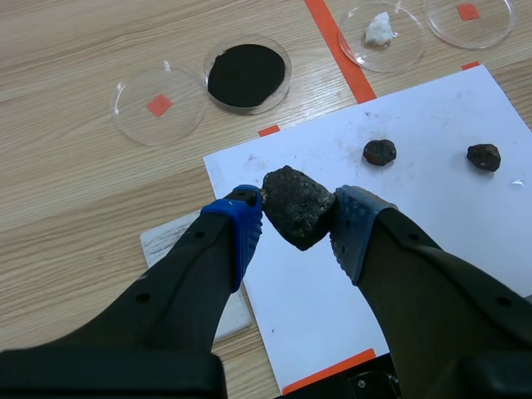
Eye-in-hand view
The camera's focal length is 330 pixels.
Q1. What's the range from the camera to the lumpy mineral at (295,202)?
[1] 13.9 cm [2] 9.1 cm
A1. [1] 13.9 cm

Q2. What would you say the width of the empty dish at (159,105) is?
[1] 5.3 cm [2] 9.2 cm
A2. [2] 9.2 cm

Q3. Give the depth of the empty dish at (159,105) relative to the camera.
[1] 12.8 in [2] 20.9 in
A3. [1] 12.8 in

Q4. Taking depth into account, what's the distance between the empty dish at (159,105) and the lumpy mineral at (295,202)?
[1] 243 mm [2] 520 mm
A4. [1] 243 mm

